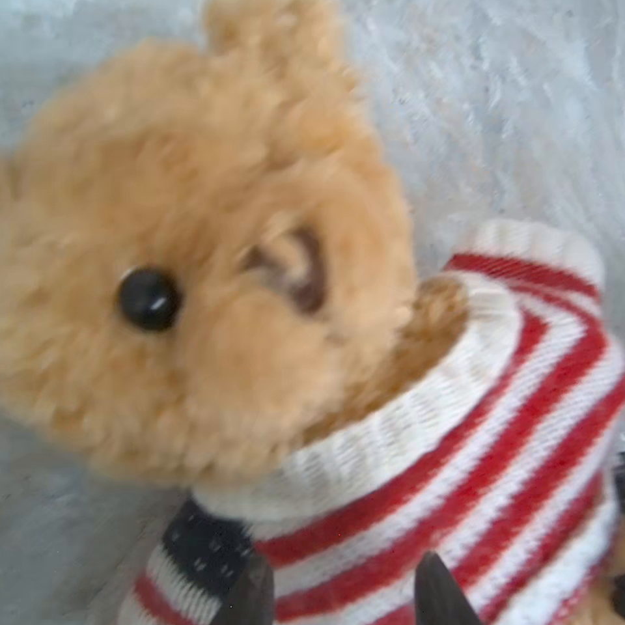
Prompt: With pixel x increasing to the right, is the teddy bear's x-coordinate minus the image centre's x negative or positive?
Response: negative

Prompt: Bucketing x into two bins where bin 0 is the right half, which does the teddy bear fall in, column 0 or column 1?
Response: column 1

